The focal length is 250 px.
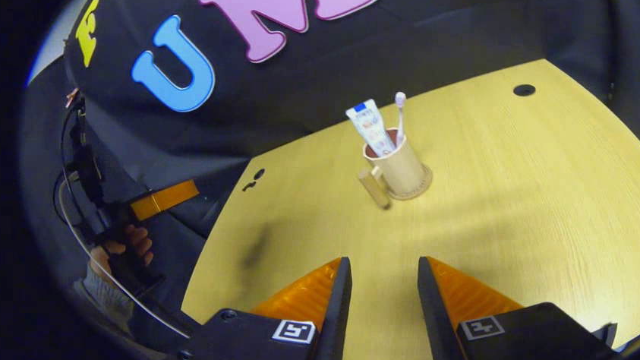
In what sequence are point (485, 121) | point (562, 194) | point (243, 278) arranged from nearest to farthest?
1. point (562, 194)
2. point (485, 121)
3. point (243, 278)

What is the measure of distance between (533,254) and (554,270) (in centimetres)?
4.2

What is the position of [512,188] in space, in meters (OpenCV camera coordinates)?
(0.280, 0.023, 0.279)

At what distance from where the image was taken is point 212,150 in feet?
2.953

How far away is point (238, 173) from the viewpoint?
100.5cm

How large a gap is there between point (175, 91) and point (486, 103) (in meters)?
0.878

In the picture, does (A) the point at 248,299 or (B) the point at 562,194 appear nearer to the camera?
(B) the point at 562,194

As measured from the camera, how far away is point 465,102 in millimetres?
460

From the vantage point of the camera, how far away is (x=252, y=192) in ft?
2.683

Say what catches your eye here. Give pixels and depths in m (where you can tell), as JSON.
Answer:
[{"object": "white toothpaste tube", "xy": [368, 125]}, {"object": "white toothbrush", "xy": [399, 115]}, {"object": "wooden desktop", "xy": [537, 209], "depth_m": 0.231}, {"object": "thin round coaster", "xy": [424, 187], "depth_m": 0.394}]

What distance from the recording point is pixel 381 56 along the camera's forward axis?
1.676 feet

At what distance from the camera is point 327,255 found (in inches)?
17.23

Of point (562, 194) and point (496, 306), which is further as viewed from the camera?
point (562, 194)

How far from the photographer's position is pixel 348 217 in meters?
0.469

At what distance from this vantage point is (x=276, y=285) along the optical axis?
47.2cm

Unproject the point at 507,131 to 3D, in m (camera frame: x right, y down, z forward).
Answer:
(0.339, -0.095, 0.339)

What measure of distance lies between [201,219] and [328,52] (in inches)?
37.44

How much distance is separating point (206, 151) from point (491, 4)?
1078mm
